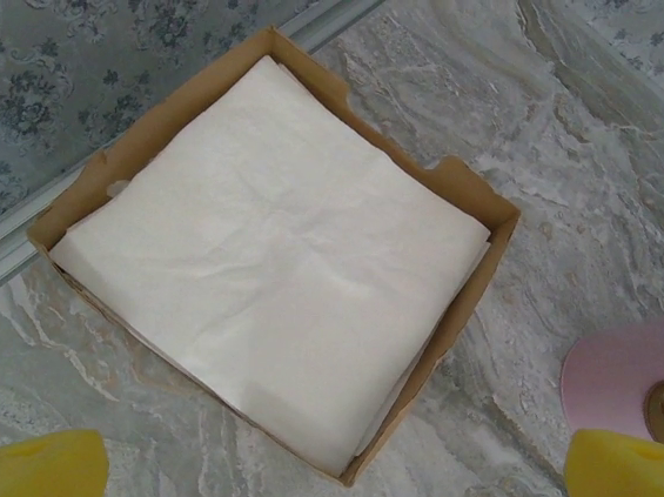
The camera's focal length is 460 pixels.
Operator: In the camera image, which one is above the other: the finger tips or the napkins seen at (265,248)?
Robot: the napkins seen at (265,248)
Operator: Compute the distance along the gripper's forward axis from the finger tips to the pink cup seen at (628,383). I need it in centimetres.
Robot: 15.6
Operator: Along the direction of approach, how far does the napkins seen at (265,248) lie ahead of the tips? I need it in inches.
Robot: 7.5
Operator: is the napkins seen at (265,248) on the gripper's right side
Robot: no
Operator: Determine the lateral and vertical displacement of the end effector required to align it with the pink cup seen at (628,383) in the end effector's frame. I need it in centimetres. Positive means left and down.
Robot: (-17.8, 10.2)
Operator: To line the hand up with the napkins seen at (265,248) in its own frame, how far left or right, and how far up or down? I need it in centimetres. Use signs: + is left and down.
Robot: (4.2, 3.0)
